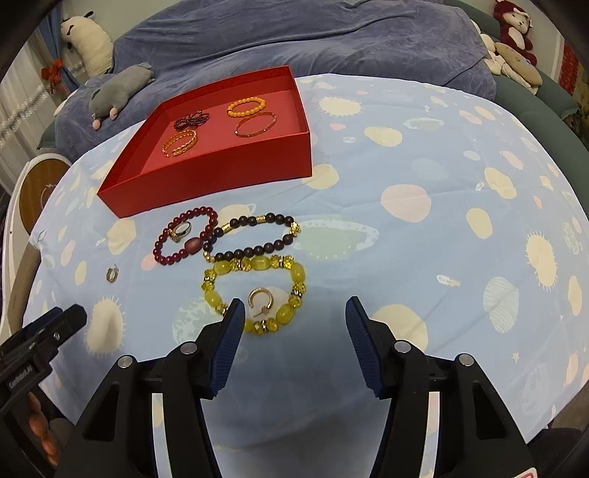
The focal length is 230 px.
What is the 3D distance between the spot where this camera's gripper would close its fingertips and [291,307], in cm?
1.9

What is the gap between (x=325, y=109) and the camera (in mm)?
273

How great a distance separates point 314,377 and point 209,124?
351 mm

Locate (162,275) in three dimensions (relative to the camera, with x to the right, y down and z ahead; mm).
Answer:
(-117, 24, 175)

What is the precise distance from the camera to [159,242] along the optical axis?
0.623 ft

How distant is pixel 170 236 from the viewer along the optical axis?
193 millimetres

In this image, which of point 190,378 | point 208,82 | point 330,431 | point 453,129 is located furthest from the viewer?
point 208,82

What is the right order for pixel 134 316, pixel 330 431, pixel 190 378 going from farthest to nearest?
pixel 134 316 → pixel 330 431 → pixel 190 378

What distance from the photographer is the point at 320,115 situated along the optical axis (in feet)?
0.870

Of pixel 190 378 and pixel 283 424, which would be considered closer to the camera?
pixel 190 378

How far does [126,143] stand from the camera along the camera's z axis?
1.133ft

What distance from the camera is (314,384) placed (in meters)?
0.123

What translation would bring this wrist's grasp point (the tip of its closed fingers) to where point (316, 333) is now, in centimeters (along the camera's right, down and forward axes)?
(1.2, 1.9, 1.0)

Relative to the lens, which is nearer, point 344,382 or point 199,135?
point 344,382

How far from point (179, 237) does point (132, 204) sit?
86 millimetres

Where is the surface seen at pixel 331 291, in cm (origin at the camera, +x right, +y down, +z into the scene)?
(2.4, 3.0, 15.2)

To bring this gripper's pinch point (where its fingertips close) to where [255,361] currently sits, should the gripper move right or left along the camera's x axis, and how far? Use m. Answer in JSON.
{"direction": "left", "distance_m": 0.027}

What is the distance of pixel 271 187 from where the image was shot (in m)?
0.206

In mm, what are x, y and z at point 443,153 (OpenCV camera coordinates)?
(171, -109, 209)

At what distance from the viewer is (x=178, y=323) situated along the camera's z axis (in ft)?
0.499

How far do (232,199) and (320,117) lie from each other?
164 millimetres

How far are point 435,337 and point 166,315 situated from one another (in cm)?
20.0

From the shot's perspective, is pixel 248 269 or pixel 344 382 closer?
pixel 344 382

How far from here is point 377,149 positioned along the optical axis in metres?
0.219

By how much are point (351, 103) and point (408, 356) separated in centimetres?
33.1

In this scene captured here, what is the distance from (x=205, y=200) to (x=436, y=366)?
0.222 meters

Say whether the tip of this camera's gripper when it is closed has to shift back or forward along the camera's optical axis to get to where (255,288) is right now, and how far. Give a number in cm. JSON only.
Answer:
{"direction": "forward", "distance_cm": 3.1}
